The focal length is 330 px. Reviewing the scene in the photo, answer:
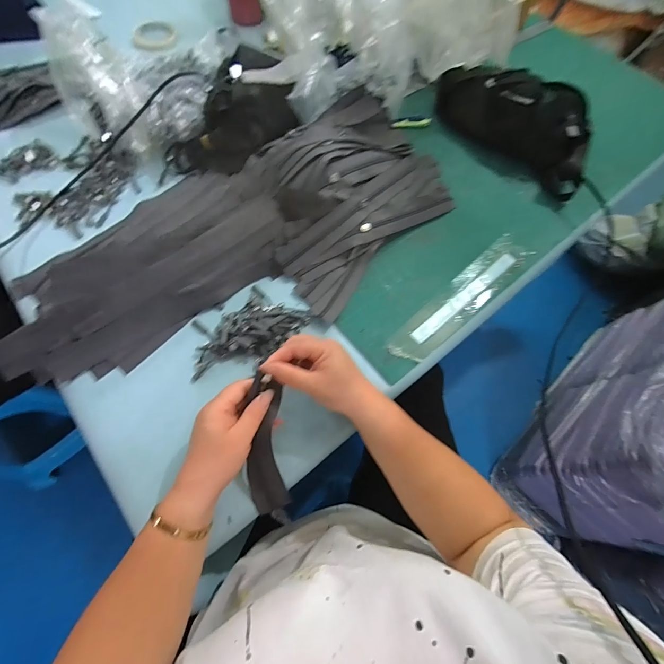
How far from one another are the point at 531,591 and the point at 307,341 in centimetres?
27.9

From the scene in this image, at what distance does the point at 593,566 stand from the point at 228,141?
134.0 centimetres

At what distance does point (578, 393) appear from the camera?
1.01m

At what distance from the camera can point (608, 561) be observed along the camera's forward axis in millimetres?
843

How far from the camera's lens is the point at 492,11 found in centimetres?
53.0

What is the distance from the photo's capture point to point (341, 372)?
0.35 m

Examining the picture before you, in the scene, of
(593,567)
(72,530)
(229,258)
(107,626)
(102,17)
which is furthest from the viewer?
(72,530)

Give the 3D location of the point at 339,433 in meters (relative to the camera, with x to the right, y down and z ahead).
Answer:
(0.009, 0.122, 0.395)

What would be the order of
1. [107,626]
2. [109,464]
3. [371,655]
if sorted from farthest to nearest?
1. [109,464]
2. [107,626]
3. [371,655]

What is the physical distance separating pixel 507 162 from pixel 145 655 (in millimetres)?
810

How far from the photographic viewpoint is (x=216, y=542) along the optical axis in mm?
352

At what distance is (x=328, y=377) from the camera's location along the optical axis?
34.7 centimetres

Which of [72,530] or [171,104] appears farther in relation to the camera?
[72,530]

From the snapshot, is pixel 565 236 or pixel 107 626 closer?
pixel 107 626

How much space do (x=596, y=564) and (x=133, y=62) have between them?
1.57m

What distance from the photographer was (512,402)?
4.078 feet

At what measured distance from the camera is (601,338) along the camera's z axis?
113.9 centimetres

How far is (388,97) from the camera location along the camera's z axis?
536 mm

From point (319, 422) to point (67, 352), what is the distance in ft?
1.05

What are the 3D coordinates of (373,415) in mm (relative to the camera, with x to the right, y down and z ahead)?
(43, 88, 345)

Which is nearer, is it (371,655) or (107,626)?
(371,655)

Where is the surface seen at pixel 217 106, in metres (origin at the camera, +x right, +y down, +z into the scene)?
(-0.180, -0.354, 0.512)

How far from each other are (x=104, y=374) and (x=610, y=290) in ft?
5.41
